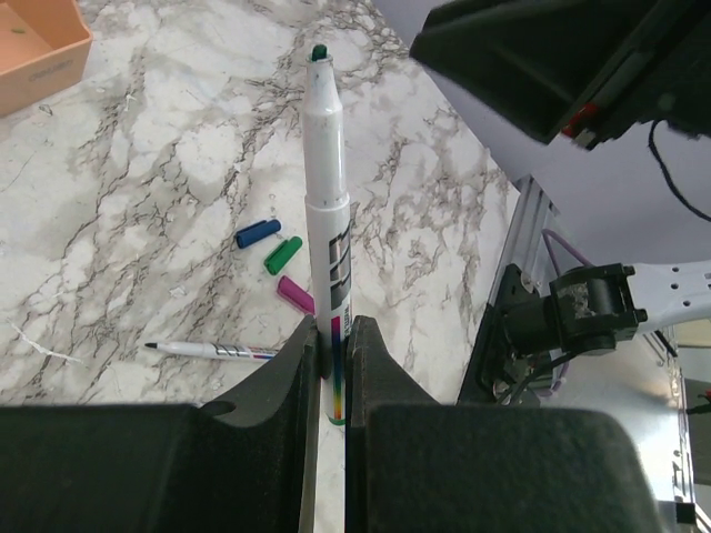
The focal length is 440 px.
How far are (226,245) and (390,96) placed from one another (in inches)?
12.68

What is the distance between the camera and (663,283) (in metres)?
0.412

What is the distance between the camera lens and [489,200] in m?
0.620

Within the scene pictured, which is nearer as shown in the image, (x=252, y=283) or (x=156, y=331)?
(x=156, y=331)

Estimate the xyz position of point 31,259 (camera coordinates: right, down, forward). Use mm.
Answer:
(-190, -8, 250)

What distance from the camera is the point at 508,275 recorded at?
1.876 feet

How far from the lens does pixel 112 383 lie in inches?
10.11

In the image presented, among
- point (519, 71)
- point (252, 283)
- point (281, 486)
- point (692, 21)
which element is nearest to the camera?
point (281, 486)

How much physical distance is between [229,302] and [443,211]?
0.310m

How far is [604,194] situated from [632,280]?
0.315 m

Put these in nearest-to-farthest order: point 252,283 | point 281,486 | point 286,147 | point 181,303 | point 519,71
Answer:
point 281,486
point 519,71
point 181,303
point 252,283
point 286,147

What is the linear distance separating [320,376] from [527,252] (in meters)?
0.606

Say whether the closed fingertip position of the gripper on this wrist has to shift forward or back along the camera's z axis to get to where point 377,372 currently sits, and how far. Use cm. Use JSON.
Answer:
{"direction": "back", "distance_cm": 5.5}

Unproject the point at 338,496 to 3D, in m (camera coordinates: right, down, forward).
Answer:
(-0.003, 0.033, 0.064)

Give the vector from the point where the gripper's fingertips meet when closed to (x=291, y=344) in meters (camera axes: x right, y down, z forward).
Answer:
(-0.011, 0.000, -0.036)

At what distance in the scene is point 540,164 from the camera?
2.272 ft

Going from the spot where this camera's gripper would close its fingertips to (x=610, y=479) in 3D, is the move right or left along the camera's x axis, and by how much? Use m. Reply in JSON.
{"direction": "right", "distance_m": 0.026}

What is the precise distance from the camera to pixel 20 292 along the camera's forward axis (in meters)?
0.242

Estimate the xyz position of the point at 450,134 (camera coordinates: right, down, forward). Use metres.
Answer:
(0.127, -0.193, 0.610)

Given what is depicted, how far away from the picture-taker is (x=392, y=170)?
49.8cm

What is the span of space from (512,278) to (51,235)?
0.503 metres

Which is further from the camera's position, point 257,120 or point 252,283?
point 257,120

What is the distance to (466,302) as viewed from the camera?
1.664 feet

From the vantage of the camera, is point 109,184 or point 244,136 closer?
point 109,184

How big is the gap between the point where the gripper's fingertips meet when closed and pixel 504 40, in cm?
14.5

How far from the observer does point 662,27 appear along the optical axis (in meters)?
0.160

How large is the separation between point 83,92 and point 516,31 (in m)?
0.284
